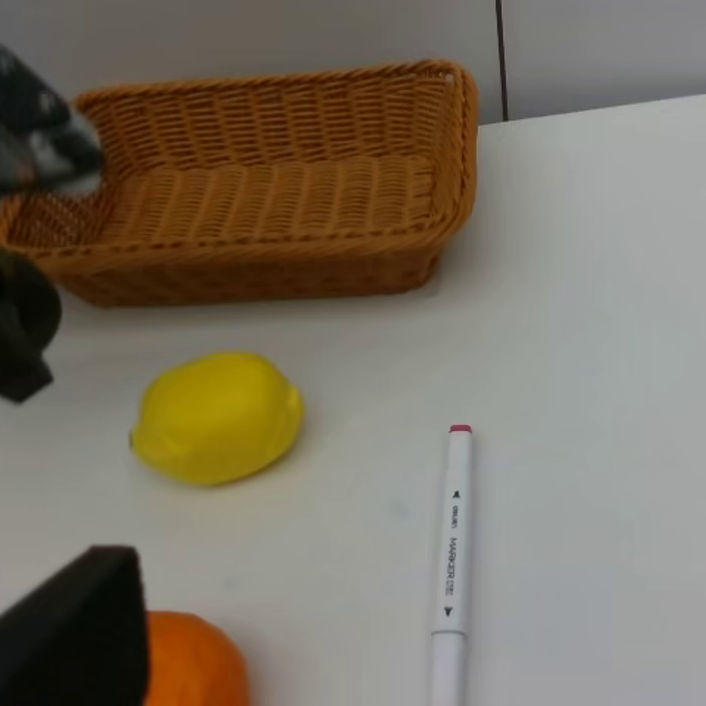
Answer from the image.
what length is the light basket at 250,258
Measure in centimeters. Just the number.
30.4
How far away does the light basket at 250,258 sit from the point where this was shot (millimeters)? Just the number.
505
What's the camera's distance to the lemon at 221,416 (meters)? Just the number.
0.435
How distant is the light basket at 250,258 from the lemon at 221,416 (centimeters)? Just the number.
11.1
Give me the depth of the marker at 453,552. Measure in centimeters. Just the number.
41.5
